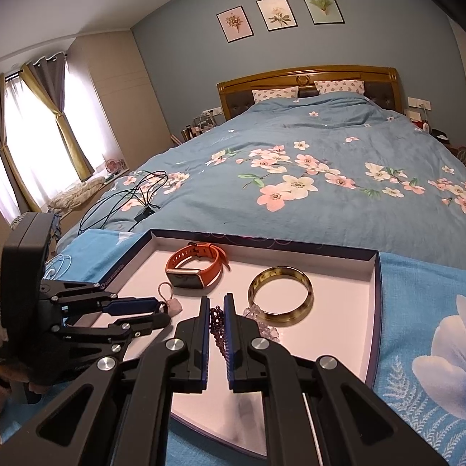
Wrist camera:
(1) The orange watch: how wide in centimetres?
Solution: 6.8 cm or so.
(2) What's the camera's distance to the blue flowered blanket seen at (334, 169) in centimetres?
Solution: Around 55.2 cm.
